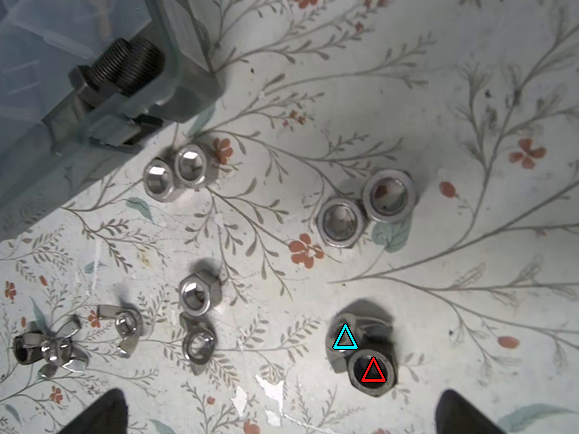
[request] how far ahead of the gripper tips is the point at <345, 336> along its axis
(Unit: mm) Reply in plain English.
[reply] 58 millimeters.
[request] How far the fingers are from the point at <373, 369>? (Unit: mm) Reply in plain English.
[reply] Around 77 millimeters, I'd say.
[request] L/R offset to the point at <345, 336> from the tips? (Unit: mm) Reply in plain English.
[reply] Something like 34 millimeters to the right.
